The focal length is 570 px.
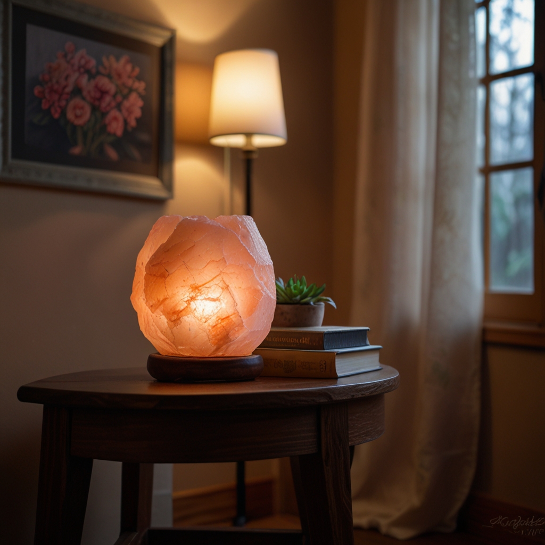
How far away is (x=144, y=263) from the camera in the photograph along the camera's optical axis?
1045 mm

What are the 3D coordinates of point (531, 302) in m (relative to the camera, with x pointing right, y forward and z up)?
(0.82, 1.80, -0.09)

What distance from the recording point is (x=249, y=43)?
2.11 m

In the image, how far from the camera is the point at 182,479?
1.91m

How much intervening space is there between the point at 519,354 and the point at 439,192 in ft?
1.86

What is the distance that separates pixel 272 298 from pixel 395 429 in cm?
112

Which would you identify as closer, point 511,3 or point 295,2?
point 511,3

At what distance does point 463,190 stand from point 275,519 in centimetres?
133

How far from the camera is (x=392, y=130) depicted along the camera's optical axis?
199cm

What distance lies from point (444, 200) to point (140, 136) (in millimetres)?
988

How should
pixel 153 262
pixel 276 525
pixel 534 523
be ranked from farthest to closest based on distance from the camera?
pixel 276 525 → pixel 534 523 → pixel 153 262

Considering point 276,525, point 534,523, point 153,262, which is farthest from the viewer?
point 276,525

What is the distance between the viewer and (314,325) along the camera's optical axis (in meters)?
1.22

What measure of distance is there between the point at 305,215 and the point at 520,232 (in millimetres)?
801

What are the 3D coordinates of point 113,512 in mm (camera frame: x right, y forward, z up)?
(-460, 1658, -695)

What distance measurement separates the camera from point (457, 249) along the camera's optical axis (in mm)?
1839

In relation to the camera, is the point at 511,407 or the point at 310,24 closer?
the point at 511,407

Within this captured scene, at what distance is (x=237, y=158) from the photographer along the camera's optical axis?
81.7 inches

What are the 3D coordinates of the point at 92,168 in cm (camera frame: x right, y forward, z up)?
(-53, 168, 31)

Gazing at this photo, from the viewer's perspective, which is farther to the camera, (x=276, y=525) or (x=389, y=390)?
(x=276, y=525)

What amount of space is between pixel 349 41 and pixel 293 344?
1631 mm

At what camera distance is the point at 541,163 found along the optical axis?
1.77 m

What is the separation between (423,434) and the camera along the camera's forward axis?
185cm
